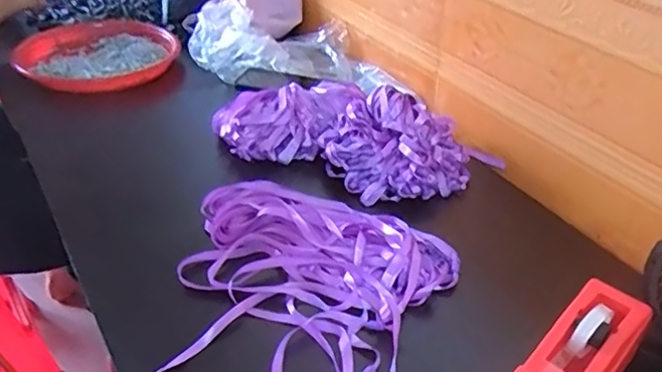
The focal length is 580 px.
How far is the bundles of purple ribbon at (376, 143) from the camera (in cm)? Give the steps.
Edges: (212, 117), (503, 168)
True size ≈ 37.5 cm
Apparent size = sqrt((503 - 212)^2 + (168 - 117)^2) = 295 px
Distance = focal length * true size / apparent size = 580 * 37.5 / 295 = 73.7 cm
